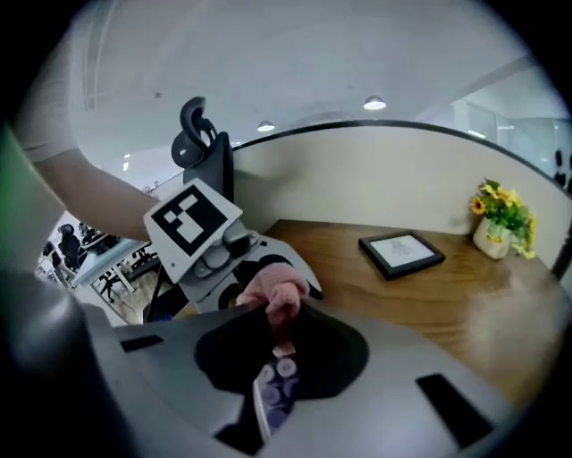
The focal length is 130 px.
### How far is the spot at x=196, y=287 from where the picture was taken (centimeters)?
Roughly 11.4 cm from the viewpoint.

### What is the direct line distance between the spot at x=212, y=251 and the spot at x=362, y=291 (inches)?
Approximately 8.2 in.

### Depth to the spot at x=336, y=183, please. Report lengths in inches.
Around 13.6 in.

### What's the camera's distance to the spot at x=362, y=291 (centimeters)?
The spot at x=362, y=291 sits about 18.0 cm away.

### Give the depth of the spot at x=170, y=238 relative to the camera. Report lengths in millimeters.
Approximately 95 mm.

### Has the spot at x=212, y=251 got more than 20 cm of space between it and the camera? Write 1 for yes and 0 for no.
0

